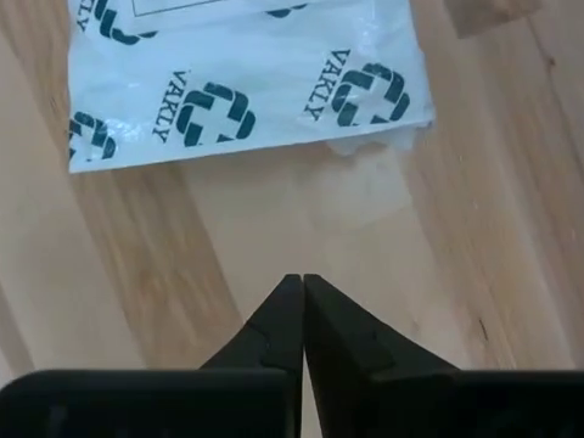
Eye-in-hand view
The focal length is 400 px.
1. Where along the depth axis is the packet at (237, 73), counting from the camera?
4.7 in
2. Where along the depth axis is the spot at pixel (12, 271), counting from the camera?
6.2 in
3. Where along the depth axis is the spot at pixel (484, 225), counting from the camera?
7.0 in
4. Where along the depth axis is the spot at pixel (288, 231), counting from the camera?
6.7 in
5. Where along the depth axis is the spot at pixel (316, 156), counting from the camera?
6.7 in
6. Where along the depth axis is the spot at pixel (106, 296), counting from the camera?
6.4 in
